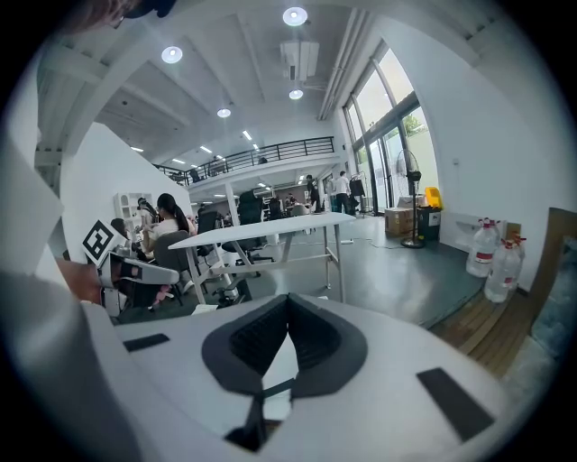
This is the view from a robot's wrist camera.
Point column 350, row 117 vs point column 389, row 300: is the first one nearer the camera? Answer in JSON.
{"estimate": false}
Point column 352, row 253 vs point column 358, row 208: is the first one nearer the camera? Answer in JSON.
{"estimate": true}
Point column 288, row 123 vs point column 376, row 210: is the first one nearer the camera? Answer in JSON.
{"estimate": false}
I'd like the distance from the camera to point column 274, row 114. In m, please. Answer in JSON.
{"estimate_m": 4.9}
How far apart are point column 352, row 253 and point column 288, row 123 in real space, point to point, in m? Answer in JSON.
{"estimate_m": 6.3}
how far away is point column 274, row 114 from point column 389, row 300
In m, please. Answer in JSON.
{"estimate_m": 7.0}
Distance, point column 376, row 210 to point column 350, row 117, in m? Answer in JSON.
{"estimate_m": 3.6}
